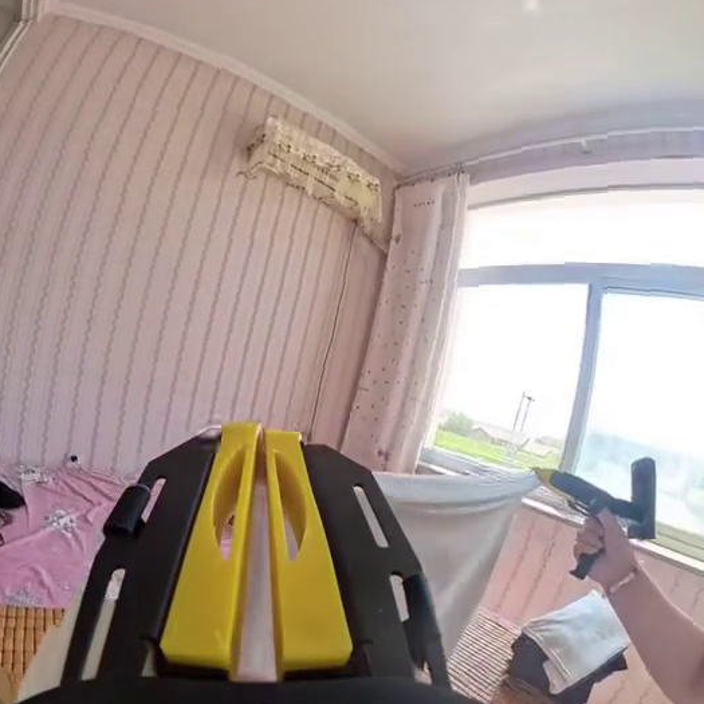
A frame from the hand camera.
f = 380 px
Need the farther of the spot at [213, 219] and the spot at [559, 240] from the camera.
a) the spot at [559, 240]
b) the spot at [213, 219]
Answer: a
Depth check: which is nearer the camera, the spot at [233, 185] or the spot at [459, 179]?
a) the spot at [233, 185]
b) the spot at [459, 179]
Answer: a
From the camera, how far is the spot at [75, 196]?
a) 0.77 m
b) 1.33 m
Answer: b
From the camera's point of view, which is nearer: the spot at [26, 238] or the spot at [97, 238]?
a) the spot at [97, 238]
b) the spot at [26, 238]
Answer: b
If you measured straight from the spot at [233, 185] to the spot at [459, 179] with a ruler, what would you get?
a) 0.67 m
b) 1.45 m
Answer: b
